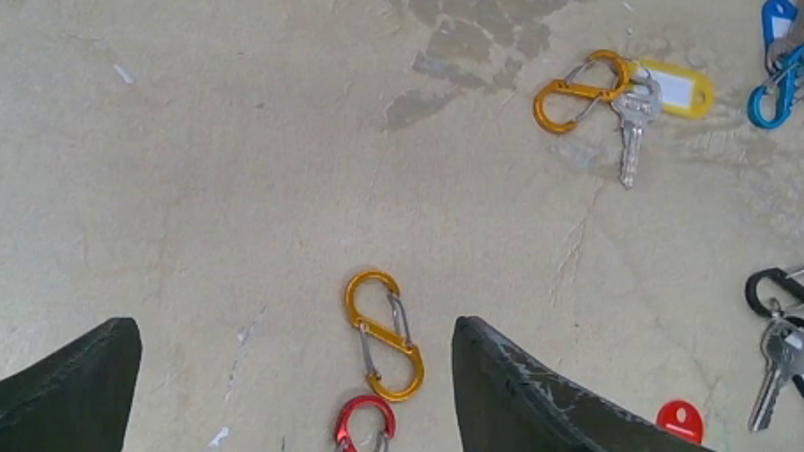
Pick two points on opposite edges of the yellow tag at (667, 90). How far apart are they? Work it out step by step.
Physical size ≈ 2.2 cm
Endpoints: (663, 110), (674, 65)
Size in the image = √((674 − 663)² + (110 − 65)²) = 46 px
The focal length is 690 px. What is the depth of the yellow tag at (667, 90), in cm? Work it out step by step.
Depth = focal length × physical size / size in the image = 690 × 2.2 / 46 = 33.0 cm
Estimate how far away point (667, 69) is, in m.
0.320
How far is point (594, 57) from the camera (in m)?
0.309
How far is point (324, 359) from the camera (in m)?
0.262
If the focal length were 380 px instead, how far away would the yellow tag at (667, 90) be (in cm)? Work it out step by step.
Depth = focal length × physical size / size in the image = 380 × 2.2 / 46 = 18.2 cm
